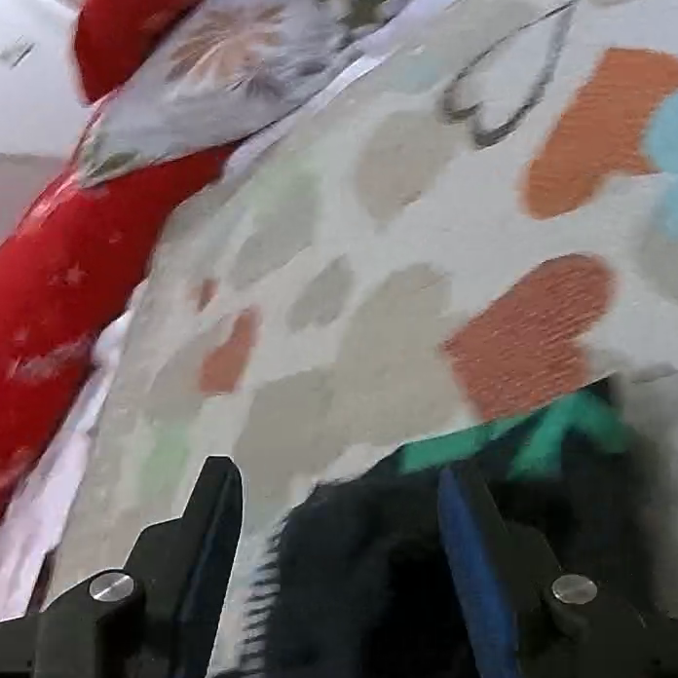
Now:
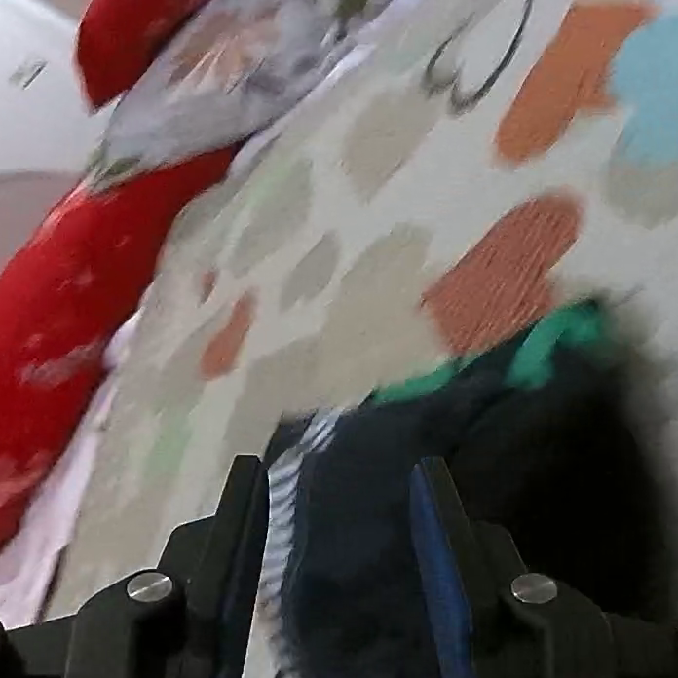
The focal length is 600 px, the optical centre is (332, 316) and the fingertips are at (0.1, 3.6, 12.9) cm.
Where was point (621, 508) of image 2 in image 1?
[642, 586]
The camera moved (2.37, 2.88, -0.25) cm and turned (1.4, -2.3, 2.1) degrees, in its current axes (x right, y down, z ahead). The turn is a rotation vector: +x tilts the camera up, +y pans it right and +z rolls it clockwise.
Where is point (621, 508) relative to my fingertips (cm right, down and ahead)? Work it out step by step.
Match in image 1: (642, 586)
Lens distortion: too large to triangulate
Estimated depth ≈ 15.3 cm
Right of the camera ≈ 8.4 cm
Down from the camera ≈ 5.6 cm
From the fingertips = (right, down, depth) − fingertips = (8.4, 5.6, 15.3) − (0.1, 3.6, 12.9) = (8.3, 2.0, 2.4) cm
Between the fingers? no
